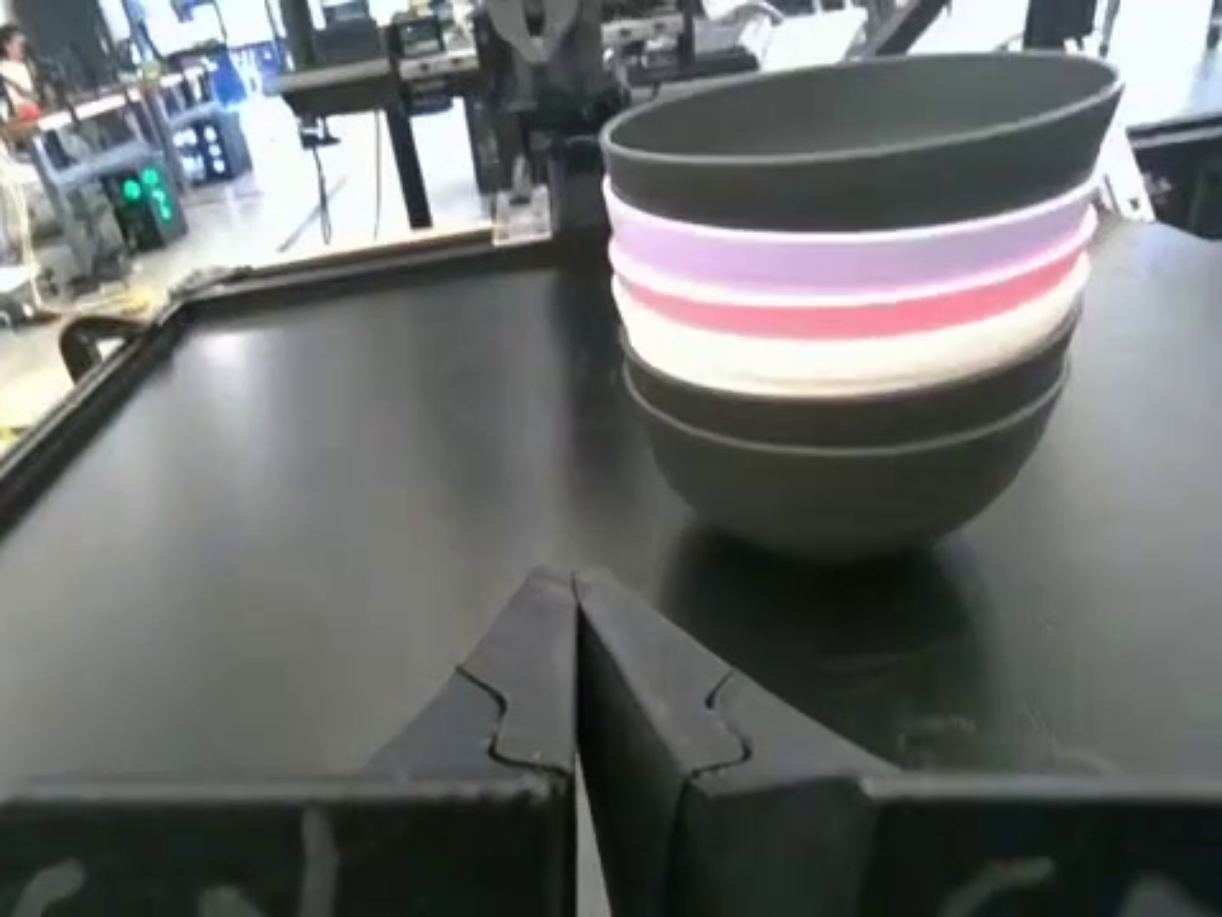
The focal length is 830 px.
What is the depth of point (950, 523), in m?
0.27
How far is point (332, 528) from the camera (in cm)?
40.7
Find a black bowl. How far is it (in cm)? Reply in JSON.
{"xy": [724, 164], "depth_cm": 21.9}
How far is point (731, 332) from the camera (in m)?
0.25
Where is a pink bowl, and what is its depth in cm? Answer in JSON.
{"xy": [739, 258], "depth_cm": 23.1}
